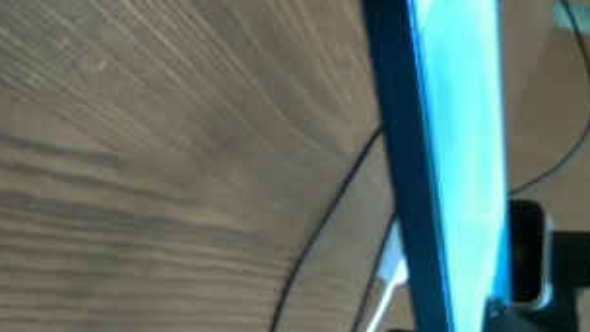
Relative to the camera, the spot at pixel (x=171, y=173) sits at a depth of 32.8 cm.
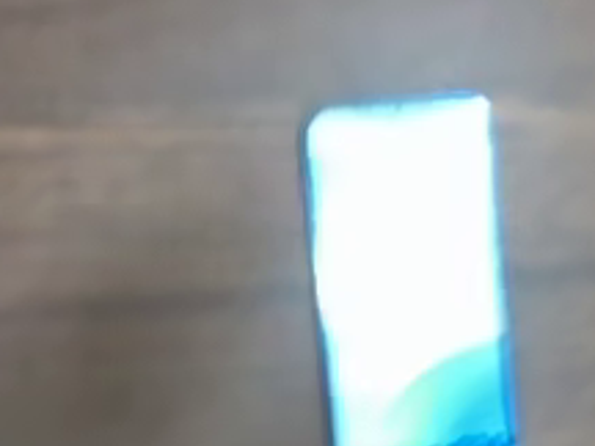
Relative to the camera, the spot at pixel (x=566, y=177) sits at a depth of 37.6 cm.
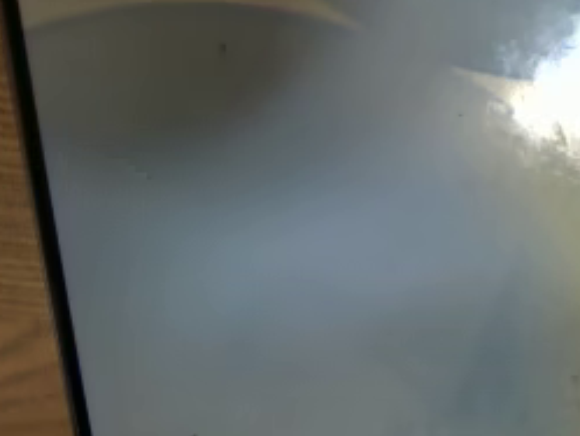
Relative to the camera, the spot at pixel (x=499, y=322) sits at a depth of 7.8 cm.
